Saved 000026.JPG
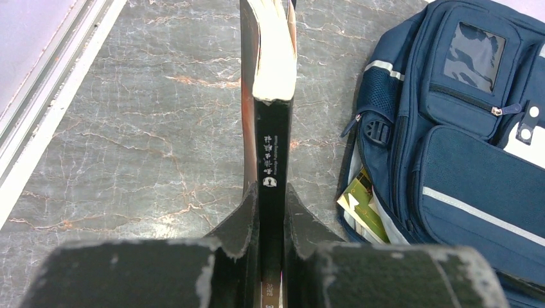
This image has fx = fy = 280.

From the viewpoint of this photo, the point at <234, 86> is 37.5 cm away.
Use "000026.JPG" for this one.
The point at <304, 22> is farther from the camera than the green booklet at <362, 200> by 9.2 cm.
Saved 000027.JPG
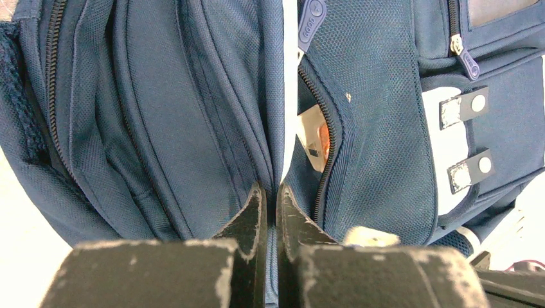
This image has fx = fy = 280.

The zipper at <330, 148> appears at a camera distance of 17.3 cm.
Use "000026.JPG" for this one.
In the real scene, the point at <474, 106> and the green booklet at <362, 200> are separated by 20.0 cm, point to point.
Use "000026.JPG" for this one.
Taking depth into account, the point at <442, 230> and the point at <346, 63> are 27.2 cm apart.
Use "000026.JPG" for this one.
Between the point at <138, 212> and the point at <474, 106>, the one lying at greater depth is the point at <474, 106>.
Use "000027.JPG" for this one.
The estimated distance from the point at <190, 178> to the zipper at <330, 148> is 8.6 cm.
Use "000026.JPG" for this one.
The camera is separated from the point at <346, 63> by 43.4 cm.
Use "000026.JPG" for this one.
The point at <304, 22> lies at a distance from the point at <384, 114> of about 19.7 cm.
